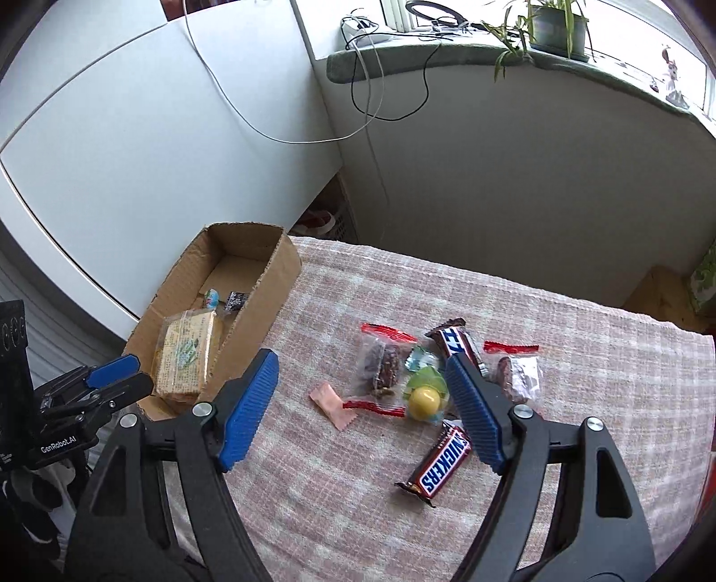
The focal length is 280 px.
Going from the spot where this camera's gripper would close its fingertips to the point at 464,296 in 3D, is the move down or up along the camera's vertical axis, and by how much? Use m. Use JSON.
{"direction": "up", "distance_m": 0.022}

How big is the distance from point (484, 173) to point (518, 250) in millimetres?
240

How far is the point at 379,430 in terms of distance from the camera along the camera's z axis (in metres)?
0.22

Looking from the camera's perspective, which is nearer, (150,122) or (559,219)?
(150,122)

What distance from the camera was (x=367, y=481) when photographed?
7.45 inches

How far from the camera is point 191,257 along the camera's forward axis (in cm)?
34.9

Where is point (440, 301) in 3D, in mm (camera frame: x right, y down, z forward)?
(83, 20, 276)

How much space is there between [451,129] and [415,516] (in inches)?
24.87

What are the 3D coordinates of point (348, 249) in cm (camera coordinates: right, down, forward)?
(-1.5, -4.3, 34.7)

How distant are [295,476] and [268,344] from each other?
0.483 ft

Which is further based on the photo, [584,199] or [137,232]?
[584,199]

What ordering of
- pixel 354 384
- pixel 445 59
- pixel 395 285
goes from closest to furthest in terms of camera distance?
pixel 354 384 < pixel 395 285 < pixel 445 59

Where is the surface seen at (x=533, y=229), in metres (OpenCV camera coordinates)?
(0.431, -0.132, 0.578)

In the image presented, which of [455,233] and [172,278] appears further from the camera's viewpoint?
[455,233]

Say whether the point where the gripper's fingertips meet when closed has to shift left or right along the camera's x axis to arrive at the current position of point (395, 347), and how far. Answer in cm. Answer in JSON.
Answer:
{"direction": "right", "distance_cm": 3.0}

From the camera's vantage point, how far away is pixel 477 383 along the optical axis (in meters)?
0.08

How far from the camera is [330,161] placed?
672mm

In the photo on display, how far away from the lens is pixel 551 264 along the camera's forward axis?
0.62m

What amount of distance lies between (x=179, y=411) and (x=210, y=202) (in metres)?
0.33

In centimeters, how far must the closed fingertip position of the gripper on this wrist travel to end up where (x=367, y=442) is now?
13.1

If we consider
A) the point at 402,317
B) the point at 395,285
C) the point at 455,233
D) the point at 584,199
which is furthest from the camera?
the point at 455,233

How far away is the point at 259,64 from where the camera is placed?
37.9cm

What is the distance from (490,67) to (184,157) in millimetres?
554

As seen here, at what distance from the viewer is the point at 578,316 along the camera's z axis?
0.22 metres

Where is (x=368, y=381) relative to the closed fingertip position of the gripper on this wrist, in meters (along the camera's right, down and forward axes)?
(0.006, 0.046, 0.091)

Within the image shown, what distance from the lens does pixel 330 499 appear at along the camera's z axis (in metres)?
0.18

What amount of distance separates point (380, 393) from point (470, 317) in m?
0.12
